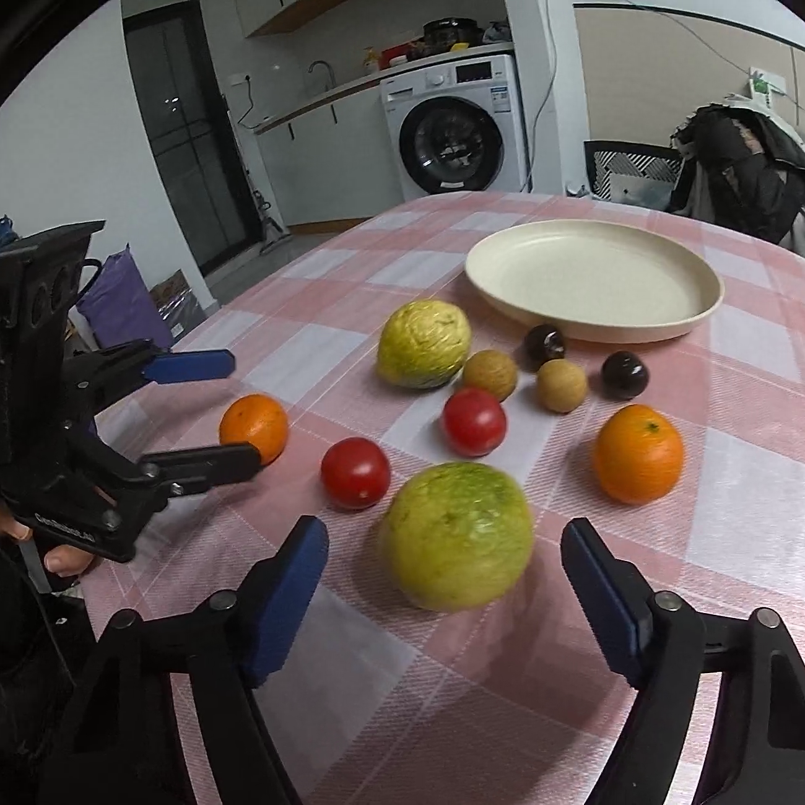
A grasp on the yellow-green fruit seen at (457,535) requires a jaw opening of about 5.1cm.
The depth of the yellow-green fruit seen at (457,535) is 10.9cm.
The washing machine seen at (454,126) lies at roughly 134.0cm from the camera.
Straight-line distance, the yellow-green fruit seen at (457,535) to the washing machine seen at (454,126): 187.5cm.
